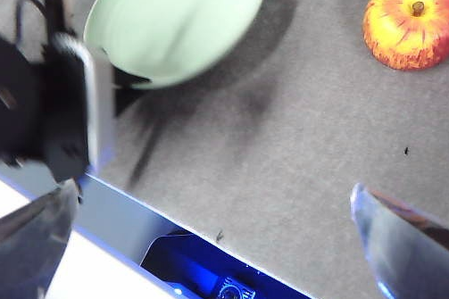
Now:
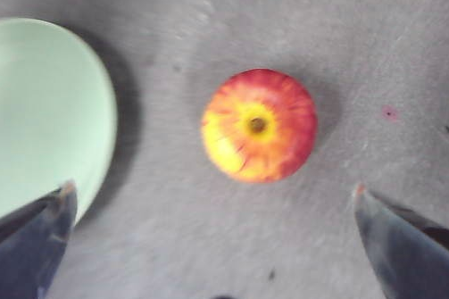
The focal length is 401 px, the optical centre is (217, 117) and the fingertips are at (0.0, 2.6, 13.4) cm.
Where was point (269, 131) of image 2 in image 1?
[429, 11]
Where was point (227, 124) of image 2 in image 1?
[391, 5]
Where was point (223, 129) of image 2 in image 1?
[387, 9]
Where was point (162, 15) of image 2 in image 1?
out of view
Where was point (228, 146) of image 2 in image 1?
[389, 22]
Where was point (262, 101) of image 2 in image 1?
out of view
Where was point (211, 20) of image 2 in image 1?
out of view
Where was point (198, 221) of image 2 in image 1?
[342, 105]
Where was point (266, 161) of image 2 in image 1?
[423, 35]
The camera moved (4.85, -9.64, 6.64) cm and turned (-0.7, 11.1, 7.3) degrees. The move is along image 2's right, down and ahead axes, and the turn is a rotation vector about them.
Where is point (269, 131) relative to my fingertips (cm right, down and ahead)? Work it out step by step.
Same point in image 1: (429, 11)
Lens distortion: small
Corrected for the turn = (429, 11) rotated by (0.7, -11.1, -7.3) degrees = (325, -6)
Parallax in y = -6 - 131 = -137 px
Pixels from centre = -6 - 117 = -123 px
Depth = (focal length * move down - pixels from centre * move ahead) / parallax = (401 * (-9.64) - (-123) * 6.64) / (-137) = (-3865.64 - (-816.72)) / (-137) = -3048.92 / (-137) = 22.3 cm
Right of the camera = (x - centre x) * depth / focal length = (269 - 217) * 22.3 / 401 = 2.9 cm
Down from the camera = (y - centre y) * depth / focal length = (131 - 117) * 22.3 / 401 = 0.8 cm
Offset = (right, down, depth) - fingertips = (2.9, 0.8, 22.3) - (0.0, 2.6, 13.4) = (2.9, -1.8, 8.9) cm
Between the fingers? no
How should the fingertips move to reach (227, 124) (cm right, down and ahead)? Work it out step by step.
Same point in image 1: (391, 5)
Lens distortion: small
Corrected for the turn = (391, 5) rotated by (0.7, -11.1, -7.3) degrees = (291, -9)
Parallax in y = -9 - 124 = -133 px
Pixels from centre = -9 - 117 = -126 px
Depth = (focal length * move down - pixels from centre * move ahead) / parallax = (401 * (-9.64) - (-126) * 6.64) / (-133) = (-3865.64 - (-836.64)) / (-133) = -3029 / (-133) = 22.8 cm
Right of the camera = (x - centre x) * depth / focal length = (227 - 217) * 22.8 / 401 = 0.6 cm
Down from the camera = (y - centre y) * depth / focal length = (124 - 117) * 22.8 / 401 = 0.4 cm
Offset = (right, down, depth) - fingertips = (0.6, 0.4, 22.8) - (0.0, 2.6, 13.4) = (0.6, -2.2, 9.4) cm
Between the fingers? no
